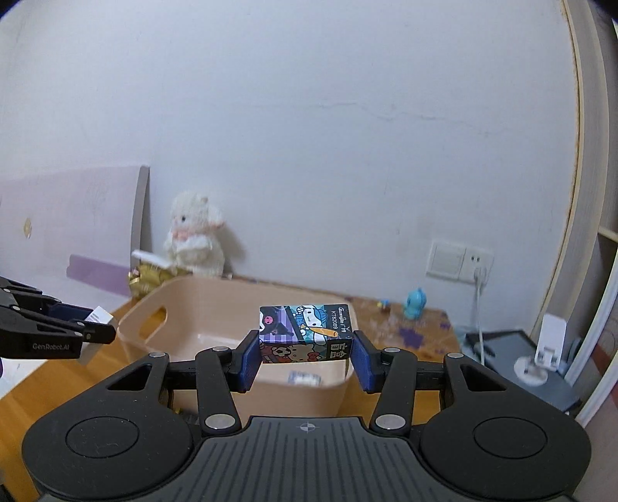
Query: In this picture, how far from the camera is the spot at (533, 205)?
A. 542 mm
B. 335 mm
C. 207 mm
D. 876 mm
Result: A.
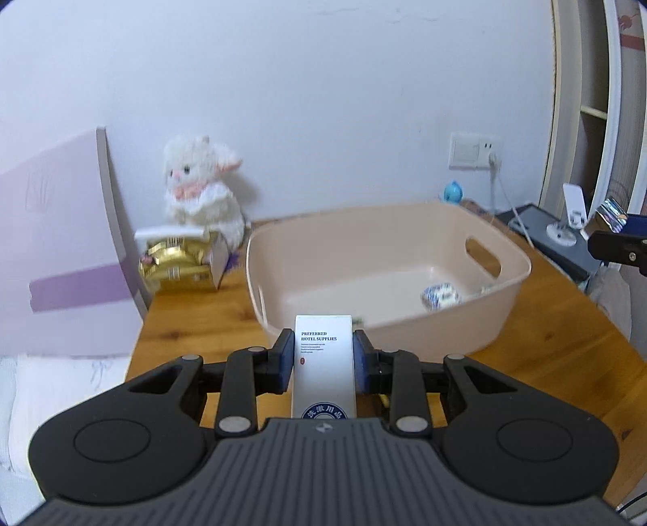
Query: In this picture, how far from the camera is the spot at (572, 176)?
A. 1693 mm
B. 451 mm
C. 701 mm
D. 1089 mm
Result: C.
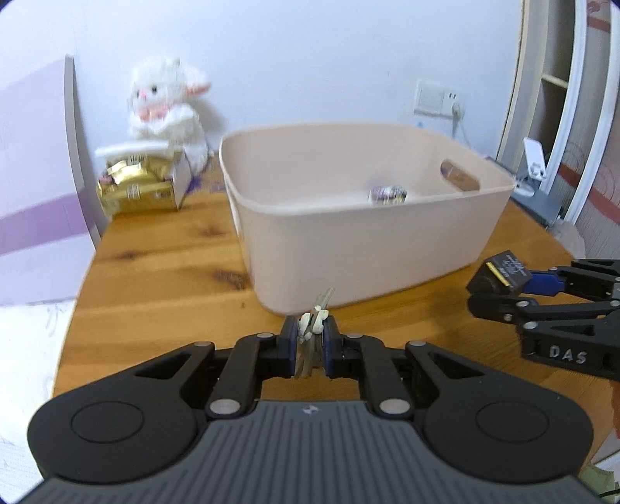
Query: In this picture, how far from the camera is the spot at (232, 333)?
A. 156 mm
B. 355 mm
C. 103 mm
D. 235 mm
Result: D.
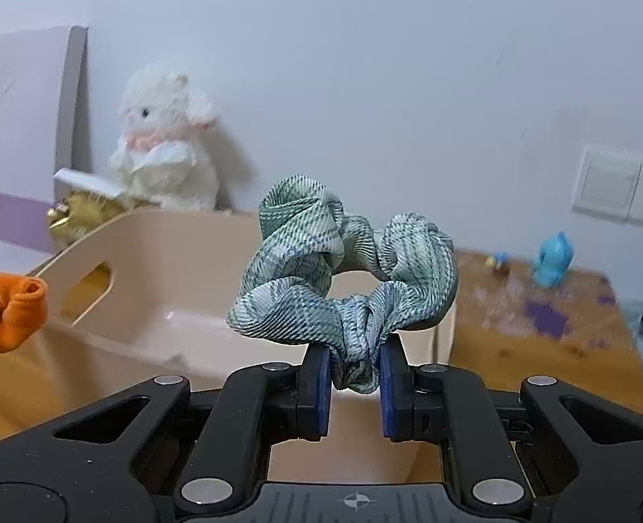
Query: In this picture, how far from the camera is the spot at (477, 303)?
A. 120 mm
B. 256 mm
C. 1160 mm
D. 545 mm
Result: D.
